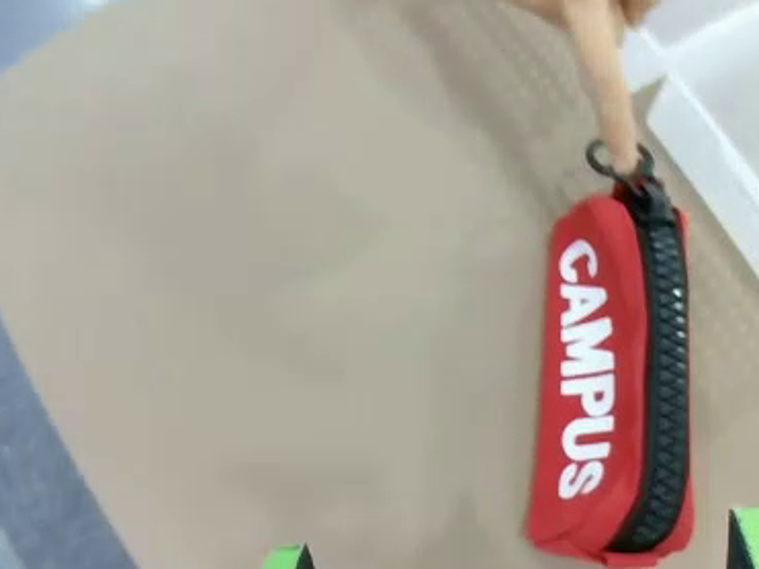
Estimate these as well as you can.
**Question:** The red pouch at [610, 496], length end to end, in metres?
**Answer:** 0.198 m, roughly.

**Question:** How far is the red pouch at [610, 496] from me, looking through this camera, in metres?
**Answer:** 0.354 m.

